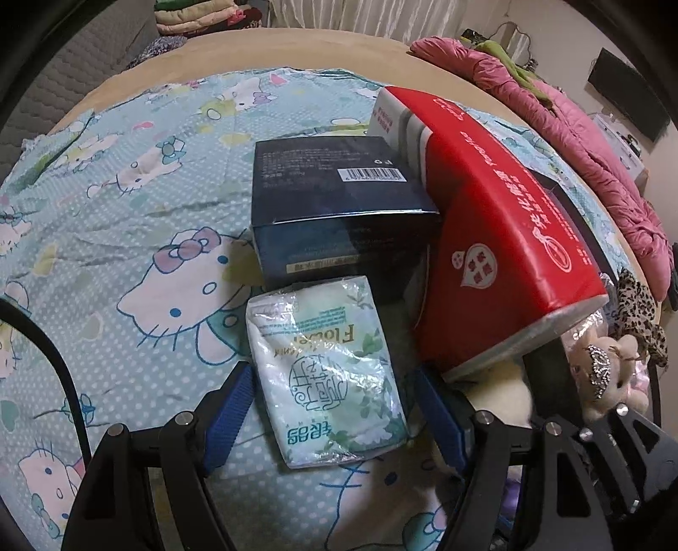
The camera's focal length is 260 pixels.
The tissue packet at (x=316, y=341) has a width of 5 centimetres.
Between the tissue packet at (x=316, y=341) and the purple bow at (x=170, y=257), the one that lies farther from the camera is the purple bow.
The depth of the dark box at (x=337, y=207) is 9 centimetres.
